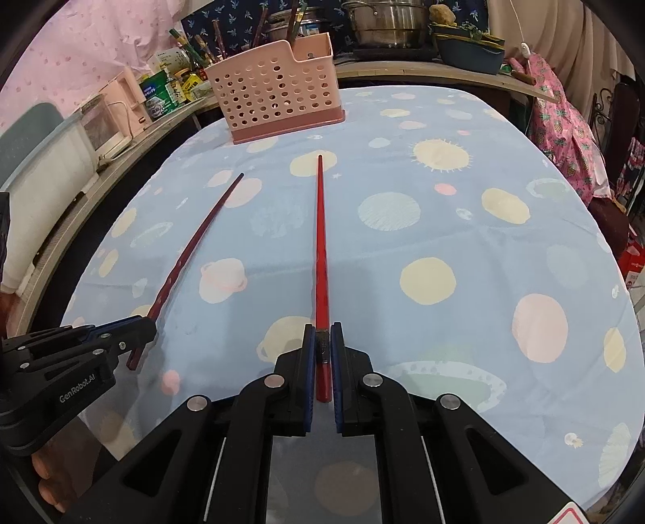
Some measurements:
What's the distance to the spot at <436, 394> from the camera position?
Somewhere near 10.6 cm.
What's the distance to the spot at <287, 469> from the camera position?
Somewhere near 9.7 cm.
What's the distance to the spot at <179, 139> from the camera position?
Somewhere near 56.8 cm.
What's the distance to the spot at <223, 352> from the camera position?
Somewhere near 14.5 cm.
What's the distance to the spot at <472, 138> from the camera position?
Somewhere near 23.7 cm.
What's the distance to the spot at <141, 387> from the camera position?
Somewhere near 13.7 cm.
